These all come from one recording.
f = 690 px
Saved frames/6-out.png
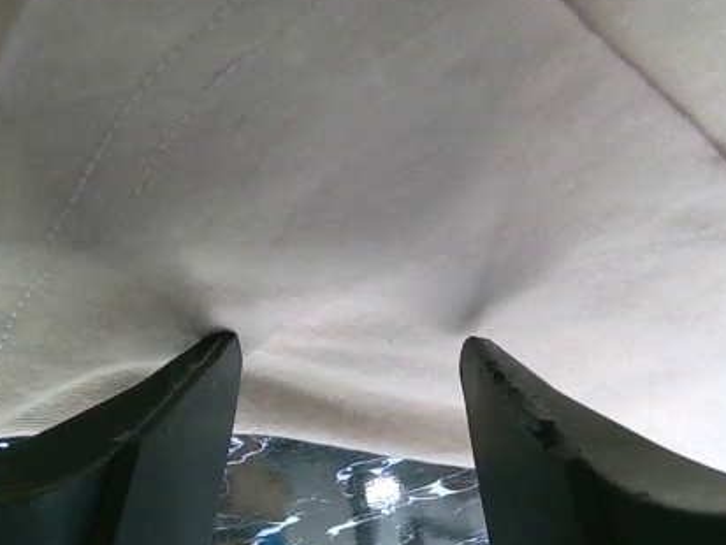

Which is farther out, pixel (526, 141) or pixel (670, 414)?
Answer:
pixel (670, 414)
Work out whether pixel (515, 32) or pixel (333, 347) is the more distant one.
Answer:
pixel (333, 347)
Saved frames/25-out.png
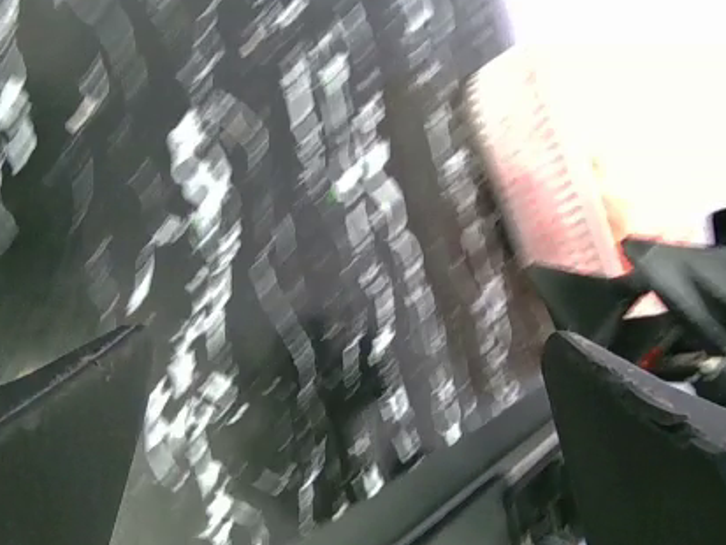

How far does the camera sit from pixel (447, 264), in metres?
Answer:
0.489
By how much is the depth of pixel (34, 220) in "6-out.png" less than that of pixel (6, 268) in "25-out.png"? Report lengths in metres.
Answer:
0.120
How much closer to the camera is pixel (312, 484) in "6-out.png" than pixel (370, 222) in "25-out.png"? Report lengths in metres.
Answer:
0.164
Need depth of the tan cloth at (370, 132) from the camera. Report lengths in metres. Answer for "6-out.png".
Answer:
0.099
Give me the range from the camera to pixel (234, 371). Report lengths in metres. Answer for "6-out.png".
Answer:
0.146
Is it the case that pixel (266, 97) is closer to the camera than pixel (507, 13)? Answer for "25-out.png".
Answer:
yes
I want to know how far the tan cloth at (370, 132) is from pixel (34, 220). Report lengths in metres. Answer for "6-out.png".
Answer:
0.051
